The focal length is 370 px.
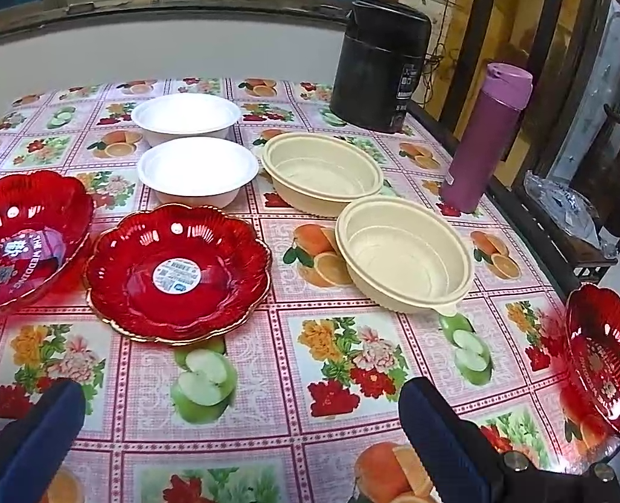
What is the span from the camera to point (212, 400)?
243mm

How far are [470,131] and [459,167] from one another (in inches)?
2.19

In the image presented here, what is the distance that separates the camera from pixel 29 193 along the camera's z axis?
0.318 m

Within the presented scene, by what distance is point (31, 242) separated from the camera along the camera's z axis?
0.299 meters

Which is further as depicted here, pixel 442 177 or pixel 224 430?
pixel 442 177

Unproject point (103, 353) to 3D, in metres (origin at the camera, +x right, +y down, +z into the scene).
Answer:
(-0.156, 0.078, 0.245)

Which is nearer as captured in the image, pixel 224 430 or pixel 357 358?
pixel 224 430

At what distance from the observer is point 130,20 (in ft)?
2.998

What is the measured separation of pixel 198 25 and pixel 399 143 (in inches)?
32.88

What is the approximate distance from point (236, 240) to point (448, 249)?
0.753ft

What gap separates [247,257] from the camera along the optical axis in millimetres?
331

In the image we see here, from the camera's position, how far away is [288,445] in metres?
0.233

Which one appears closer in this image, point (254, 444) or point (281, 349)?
point (254, 444)

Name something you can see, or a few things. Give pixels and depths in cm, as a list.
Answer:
- large red plate (2,253): 28.2 cm
- sticker (178,274): 31.9 cm
- purple flask (485,138): 45.6 cm
- black canister (382,66): 58.1 cm

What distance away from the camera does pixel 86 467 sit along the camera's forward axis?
0.587ft

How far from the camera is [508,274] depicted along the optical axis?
44.7 centimetres

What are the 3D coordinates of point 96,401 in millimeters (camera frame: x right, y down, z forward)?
(-148, 107, 215)

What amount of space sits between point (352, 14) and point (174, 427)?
66.3 centimetres
